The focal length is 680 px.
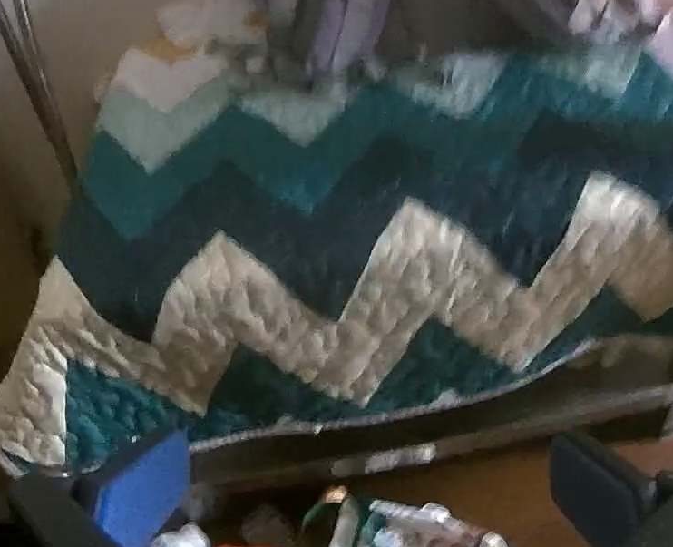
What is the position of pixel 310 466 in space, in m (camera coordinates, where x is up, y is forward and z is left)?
(-0.202, 0.689, 0.028)

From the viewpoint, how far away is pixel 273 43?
657 mm

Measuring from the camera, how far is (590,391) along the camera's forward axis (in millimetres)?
674

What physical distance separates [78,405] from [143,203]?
0.181 m

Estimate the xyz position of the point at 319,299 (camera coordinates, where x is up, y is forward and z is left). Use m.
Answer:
(-0.019, 0.488, 0.012)

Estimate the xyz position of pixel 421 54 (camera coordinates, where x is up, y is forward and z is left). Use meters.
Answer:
(0.217, 0.644, -0.083)

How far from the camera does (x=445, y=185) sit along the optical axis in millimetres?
518

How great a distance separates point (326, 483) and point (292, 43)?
18.70 inches

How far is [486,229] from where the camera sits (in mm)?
476

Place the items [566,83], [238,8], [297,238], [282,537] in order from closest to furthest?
1. [297,238]
2. [566,83]
3. [282,537]
4. [238,8]

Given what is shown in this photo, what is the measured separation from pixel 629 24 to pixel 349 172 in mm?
337

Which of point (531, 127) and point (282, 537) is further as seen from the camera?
point (282, 537)

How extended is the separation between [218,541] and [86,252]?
0.378 meters

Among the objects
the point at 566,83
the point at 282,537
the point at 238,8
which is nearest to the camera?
the point at 566,83

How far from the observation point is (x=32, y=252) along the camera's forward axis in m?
1.009

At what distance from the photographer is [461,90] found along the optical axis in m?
0.614

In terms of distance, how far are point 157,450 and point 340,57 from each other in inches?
22.50

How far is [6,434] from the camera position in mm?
510

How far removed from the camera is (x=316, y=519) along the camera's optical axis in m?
0.703

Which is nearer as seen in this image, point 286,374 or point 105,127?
point 286,374

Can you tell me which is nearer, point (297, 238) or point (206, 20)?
point (297, 238)

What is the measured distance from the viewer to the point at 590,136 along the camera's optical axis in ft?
1.746

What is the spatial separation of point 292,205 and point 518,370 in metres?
0.238
